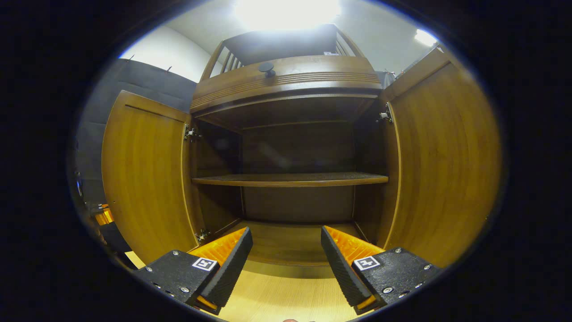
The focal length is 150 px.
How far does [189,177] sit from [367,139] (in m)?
0.561

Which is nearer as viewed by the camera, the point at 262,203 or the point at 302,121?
the point at 302,121

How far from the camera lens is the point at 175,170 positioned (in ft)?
0.985

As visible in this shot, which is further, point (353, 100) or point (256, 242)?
point (256, 242)

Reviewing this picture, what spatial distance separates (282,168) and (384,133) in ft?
1.495

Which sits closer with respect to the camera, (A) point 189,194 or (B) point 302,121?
(A) point 189,194

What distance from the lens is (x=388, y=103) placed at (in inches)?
8.58

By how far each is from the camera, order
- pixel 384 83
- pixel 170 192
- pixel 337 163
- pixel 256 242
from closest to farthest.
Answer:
1. pixel 170 192
2. pixel 256 242
3. pixel 337 163
4. pixel 384 83

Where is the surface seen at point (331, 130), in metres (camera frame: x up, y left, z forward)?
(0.168, -0.195, 0.584)

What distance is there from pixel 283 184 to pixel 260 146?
0.390 m

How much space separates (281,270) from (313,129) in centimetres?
60.8

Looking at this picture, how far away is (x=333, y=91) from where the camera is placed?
10.69 inches

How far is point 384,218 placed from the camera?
0.262 m

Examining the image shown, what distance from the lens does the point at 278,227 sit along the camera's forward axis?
0.597 m

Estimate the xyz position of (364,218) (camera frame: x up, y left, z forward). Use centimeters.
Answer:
(-21.2, -27.3, 41.6)

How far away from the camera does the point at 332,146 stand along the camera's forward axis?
0.587 m

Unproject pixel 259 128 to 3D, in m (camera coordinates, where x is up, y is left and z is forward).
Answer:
(0.195, 0.129, 0.657)

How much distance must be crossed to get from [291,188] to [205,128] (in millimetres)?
468

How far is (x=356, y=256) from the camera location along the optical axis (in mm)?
76

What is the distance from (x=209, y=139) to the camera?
0.453m

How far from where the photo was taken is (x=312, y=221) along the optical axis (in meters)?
0.641

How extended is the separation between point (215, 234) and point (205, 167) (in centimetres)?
28.5

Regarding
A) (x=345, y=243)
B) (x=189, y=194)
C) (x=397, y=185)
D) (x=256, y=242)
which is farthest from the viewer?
(x=256, y=242)
